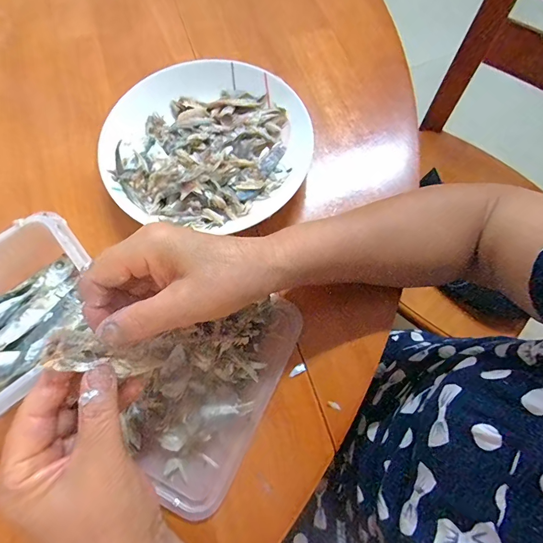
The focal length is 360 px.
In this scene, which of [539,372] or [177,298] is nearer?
[177,298]

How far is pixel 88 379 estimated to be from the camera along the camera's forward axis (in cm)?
20.7

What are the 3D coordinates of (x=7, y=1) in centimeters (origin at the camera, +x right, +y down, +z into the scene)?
(-34.2, -35.0, 46.0)

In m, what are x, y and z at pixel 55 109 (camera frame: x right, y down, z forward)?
(-0.245, -0.184, 0.403)

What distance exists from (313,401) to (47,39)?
0.517 m

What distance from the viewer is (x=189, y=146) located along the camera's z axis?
0.353 metres

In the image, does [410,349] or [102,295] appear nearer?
[102,295]

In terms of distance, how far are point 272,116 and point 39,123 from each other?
26.2 centimetres

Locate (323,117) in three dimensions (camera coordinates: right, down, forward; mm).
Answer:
(58, -171, 395)

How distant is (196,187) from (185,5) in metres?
0.290

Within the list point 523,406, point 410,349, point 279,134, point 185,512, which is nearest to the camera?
point 523,406

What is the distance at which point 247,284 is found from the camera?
0.224 meters

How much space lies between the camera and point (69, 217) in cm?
35.5

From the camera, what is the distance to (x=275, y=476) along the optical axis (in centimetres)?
28.0

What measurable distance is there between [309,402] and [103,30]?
0.484m

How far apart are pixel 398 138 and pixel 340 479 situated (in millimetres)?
413

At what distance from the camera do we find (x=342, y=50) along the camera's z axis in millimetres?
420

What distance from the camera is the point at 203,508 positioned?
0.889ft

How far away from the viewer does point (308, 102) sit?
0.402 meters

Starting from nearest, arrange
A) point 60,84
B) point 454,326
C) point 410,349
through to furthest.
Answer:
point 60,84 < point 410,349 < point 454,326

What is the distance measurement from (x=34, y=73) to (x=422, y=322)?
68.8 centimetres

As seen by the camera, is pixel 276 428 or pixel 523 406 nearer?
pixel 523 406

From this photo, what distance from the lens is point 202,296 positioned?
0.213 m
